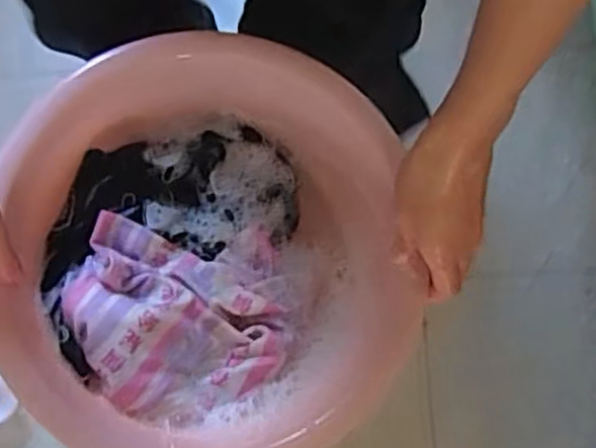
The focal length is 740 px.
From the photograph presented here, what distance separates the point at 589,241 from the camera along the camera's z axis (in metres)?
0.942

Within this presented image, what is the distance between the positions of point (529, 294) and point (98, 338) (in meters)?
0.604

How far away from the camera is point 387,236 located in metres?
0.582

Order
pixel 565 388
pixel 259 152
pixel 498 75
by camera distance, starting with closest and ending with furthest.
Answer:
pixel 498 75, pixel 259 152, pixel 565 388

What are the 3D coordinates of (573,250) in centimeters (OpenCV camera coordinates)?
(34.4, 3.3, 94.5)

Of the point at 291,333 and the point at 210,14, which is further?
the point at 210,14

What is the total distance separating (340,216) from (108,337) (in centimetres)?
21.1

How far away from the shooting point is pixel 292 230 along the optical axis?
2.031ft

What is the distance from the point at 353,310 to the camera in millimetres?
605

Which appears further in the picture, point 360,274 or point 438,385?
point 438,385

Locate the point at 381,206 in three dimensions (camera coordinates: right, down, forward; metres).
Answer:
(0.065, -0.013, 0.579)

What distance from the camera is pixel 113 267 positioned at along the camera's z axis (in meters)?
0.556

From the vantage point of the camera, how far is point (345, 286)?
610mm

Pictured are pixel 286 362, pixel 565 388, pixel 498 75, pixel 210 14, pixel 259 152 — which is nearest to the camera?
pixel 498 75

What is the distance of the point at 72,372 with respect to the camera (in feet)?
1.766

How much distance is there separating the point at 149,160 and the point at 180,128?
49 mm

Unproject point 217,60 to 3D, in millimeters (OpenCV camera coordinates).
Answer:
(-59, -120, 548)

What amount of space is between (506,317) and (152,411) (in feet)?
1.789

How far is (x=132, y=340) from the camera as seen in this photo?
534 mm

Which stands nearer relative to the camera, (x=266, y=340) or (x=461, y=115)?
(x=461, y=115)

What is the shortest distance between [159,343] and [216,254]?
9.1cm

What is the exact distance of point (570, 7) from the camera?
0.382 meters

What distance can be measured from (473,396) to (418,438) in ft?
0.283
